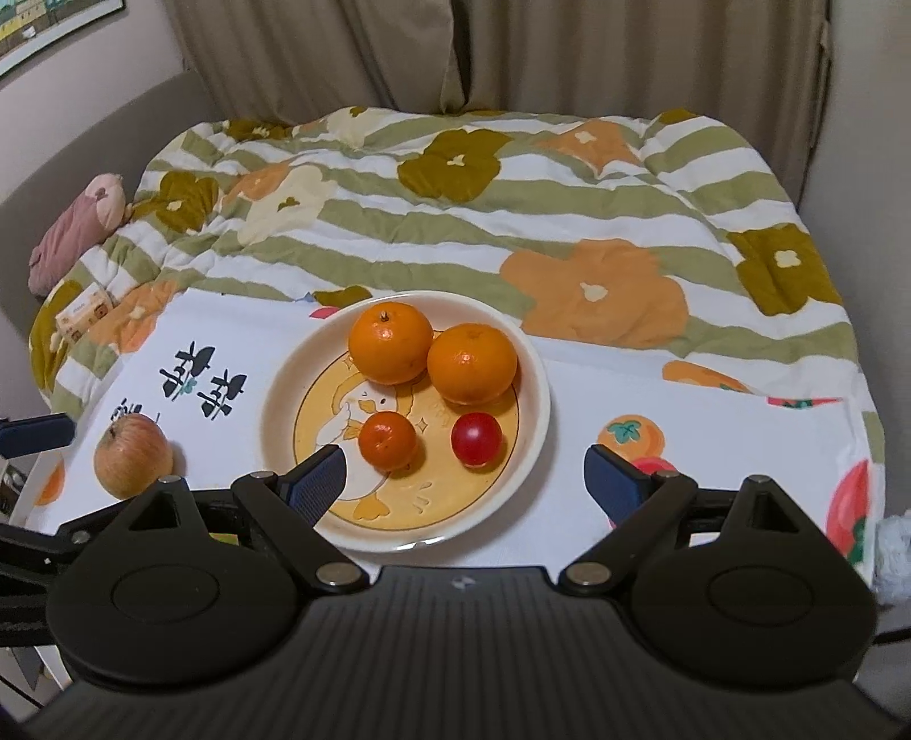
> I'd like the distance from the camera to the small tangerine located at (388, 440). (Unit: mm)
248
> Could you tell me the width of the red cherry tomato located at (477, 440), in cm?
3.2
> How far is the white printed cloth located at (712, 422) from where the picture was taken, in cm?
25.9
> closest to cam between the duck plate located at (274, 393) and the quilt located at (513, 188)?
duck plate
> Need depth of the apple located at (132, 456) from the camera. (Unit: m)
0.237
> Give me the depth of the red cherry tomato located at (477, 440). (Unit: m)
0.248
